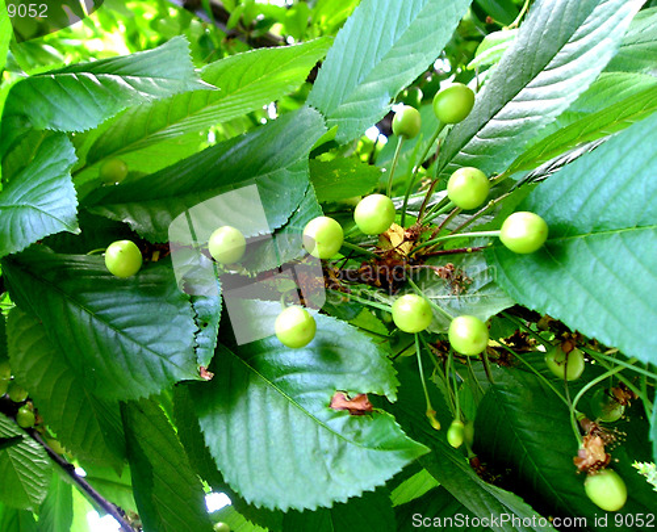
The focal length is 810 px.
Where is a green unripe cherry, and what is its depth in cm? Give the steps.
Pixel: (523, 233)
Edges: (499, 234), (547, 230)
Apparent size = sqrt((547 - 499)^2 + (234 - 230)^2) = 48 px
Real size: about 1.0 cm
Distance = focal length * real size / apparent size = 810 * 1.0 / 48 = 16.9 cm
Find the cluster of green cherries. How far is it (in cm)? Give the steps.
Pixel: (369, 225)
Edges: (113, 272), (539, 217)
Apparent size = sqrt((539 - 113)^2 + (272 - 217)^2) = 430 px
Real size: about 10.1 cm
Distance = focal length * real size / apparent size = 810 * 10.1 / 430 = 19.0 cm
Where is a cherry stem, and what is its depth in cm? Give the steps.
Pixel: (417, 170)
Edges: (402, 226), (439, 121)
Apparent size = sqrt((439 - 402)^2 + (226 - 121)^2) = 111 px
Real size: about 2.9 cm
Distance = focal length * real size / apparent size = 810 * 2.9 / 111 = 21.2 cm
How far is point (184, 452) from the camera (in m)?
0.245
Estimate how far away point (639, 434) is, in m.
0.236
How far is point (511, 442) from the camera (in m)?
0.225
